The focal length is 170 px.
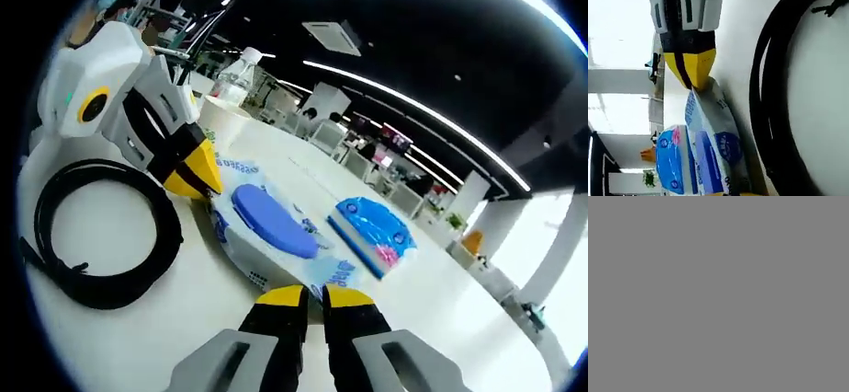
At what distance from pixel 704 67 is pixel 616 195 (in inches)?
224.41

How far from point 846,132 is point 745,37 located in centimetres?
13.9

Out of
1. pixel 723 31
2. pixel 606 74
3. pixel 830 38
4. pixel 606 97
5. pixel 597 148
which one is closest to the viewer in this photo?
pixel 830 38

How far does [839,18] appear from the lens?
0.07m

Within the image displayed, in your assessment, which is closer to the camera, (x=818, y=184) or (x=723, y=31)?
(x=818, y=184)

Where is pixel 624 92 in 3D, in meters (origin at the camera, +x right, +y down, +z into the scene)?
(-2.032, -0.164, 3.205)

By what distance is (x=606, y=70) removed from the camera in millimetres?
2625

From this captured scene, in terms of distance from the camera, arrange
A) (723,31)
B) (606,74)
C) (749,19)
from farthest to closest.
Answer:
(606,74)
(723,31)
(749,19)

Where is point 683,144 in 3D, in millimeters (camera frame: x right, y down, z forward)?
(-67, 86, 301)

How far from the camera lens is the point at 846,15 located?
64mm

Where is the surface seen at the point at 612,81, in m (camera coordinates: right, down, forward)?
(-2.135, -0.366, 2.870)

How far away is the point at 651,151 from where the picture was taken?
3.05 meters

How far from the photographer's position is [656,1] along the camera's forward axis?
0.464 ft

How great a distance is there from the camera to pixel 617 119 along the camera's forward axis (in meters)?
3.79

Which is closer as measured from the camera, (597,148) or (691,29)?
(691,29)

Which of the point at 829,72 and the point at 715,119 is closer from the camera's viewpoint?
the point at 829,72

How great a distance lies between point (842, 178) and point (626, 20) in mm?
2844

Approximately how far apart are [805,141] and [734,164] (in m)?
0.06

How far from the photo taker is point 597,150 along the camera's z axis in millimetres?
3906

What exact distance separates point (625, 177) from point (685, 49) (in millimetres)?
5460

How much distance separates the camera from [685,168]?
284 millimetres

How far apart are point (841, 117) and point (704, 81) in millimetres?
136

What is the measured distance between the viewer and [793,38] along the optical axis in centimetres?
9.8
